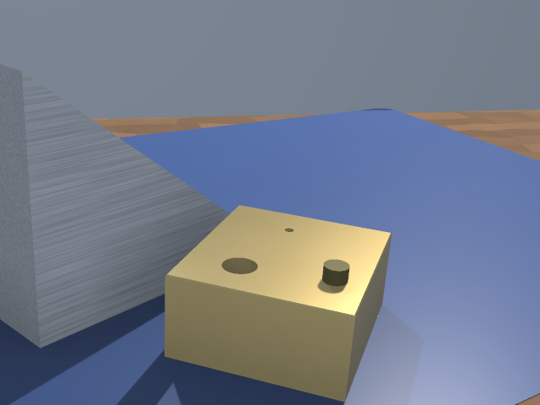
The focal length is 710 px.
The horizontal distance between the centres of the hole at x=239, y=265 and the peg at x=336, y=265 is 0.04 m.
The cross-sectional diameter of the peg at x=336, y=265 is 0.01 m.
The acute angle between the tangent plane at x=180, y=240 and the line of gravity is 0°.
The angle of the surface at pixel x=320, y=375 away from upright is 0°.
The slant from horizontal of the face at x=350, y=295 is 0°.
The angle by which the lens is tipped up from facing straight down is 68°.
